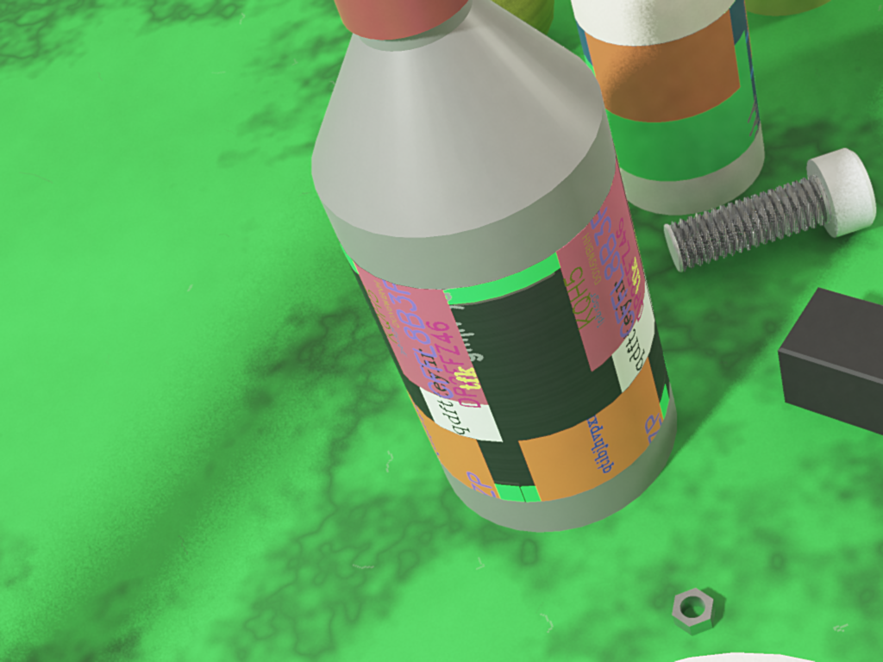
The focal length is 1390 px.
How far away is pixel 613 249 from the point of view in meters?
0.33

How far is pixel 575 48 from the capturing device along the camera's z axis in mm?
522

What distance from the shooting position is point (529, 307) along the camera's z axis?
317 millimetres

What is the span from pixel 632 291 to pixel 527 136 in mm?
62

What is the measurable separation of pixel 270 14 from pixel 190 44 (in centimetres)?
3.7

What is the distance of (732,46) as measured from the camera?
0.41 meters

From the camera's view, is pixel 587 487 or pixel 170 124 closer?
pixel 587 487

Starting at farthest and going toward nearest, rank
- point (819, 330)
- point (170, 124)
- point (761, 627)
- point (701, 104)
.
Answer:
point (170, 124), point (701, 104), point (819, 330), point (761, 627)

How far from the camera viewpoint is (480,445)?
1.171 feet

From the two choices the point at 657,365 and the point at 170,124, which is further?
the point at 170,124

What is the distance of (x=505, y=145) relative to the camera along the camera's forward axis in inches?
11.61

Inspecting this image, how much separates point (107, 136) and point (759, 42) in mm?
261

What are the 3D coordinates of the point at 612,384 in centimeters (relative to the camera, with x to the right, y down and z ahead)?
(4.3, 1.3, 34.8)

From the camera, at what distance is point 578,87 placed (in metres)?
0.31

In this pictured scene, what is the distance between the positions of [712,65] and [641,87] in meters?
0.02

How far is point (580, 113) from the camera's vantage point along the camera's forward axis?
0.31m

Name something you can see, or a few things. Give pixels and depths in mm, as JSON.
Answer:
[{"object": "nut", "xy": [692, 601], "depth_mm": 353}]

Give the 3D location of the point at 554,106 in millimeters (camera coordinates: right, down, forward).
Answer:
(24, -49, 301)
